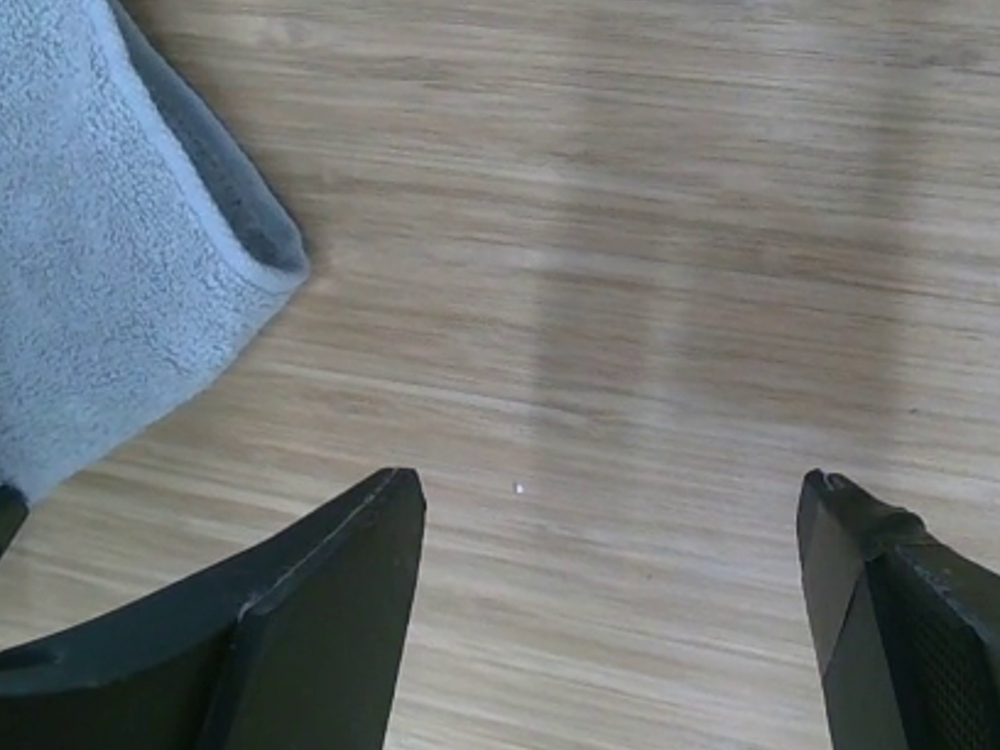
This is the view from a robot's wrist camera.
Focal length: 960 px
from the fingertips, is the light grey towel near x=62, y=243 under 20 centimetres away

Yes.

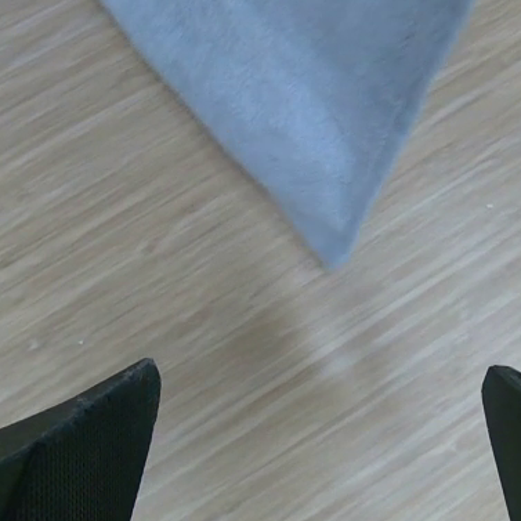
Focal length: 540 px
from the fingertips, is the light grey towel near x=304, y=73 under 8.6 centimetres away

No.

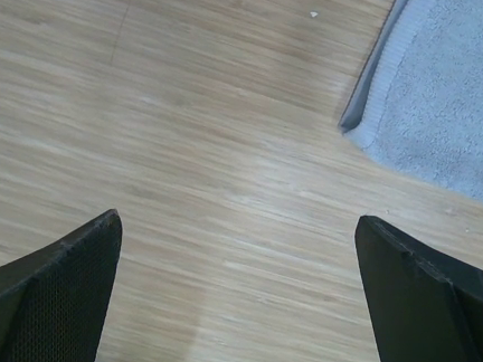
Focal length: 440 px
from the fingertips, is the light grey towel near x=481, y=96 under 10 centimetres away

No.

